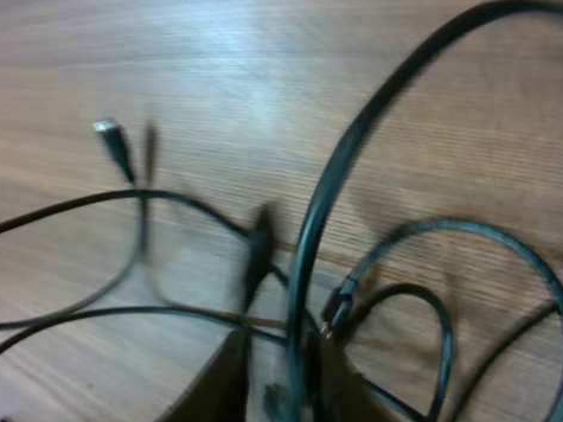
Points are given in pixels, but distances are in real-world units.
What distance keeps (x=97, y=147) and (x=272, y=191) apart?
0.151 metres

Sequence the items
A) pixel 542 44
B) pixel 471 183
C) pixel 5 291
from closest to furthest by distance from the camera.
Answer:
pixel 542 44, pixel 471 183, pixel 5 291

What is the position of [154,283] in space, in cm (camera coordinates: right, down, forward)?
(-9.9, 5.7, 29.9)

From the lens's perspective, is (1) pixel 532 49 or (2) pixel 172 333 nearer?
(1) pixel 532 49

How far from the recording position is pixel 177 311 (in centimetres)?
29.6

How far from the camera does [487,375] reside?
0.199 metres

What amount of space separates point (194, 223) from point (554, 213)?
0.204m

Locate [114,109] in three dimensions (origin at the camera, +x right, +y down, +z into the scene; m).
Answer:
(-0.119, -0.072, 0.272)

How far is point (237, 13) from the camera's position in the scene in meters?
0.211

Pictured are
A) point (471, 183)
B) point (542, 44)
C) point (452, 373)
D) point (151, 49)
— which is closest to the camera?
point (542, 44)

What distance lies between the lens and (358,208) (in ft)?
0.682

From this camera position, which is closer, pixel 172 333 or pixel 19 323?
pixel 172 333

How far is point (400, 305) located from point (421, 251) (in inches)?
1.34

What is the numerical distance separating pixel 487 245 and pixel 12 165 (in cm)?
38.6

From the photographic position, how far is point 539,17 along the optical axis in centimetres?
15.3

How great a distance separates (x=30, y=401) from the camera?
460mm

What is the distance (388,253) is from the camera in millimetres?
207

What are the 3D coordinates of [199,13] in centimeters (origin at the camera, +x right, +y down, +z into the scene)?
(-4.7, -11.5, 22.1)

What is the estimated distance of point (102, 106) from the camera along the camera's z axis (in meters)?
0.276

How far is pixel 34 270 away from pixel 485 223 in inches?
15.54

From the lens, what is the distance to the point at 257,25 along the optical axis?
207mm

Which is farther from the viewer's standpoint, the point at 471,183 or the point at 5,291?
the point at 5,291

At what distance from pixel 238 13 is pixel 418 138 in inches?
4.69
